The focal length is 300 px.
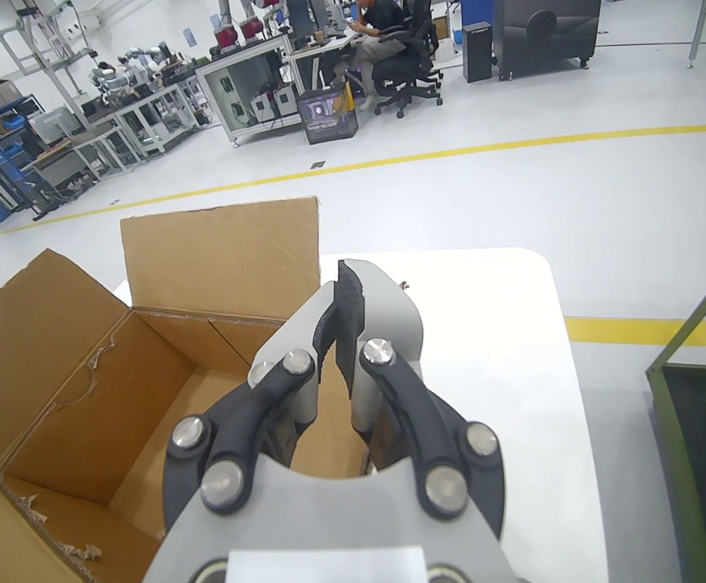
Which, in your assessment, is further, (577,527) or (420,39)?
(420,39)

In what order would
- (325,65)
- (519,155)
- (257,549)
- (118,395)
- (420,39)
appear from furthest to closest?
1. (325,65)
2. (420,39)
3. (519,155)
4. (118,395)
5. (257,549)

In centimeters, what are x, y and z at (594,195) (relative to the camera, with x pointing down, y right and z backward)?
(-47.3, 119.1, -143.4)

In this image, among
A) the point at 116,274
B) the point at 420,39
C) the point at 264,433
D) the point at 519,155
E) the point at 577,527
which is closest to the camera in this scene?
the point at 264,433

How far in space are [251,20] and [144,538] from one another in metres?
4.507

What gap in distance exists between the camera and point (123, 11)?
4.415 m

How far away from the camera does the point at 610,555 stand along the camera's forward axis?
0.618 metres

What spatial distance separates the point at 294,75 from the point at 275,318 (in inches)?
130.74

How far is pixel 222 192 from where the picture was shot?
2625 millimetres

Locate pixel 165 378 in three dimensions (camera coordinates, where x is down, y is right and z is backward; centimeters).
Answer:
(13.5, -29.2, -44.1)

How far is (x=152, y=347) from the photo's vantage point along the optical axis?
420mm

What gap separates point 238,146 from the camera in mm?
3474

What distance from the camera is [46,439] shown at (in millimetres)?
302

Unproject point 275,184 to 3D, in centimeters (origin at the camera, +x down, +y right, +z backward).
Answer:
(-88.6, -67.0, -243.3)

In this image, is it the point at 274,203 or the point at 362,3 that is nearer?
the point at 274,203

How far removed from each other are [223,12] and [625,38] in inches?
170.81

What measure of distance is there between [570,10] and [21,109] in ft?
23.744

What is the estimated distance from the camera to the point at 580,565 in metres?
0.239

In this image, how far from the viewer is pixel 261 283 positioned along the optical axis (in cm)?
29.9

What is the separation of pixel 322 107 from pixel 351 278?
3.047 metres

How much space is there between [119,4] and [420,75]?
5.705 metres

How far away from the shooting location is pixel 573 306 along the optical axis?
1.066 m

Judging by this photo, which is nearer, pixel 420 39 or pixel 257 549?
pixel 257 549
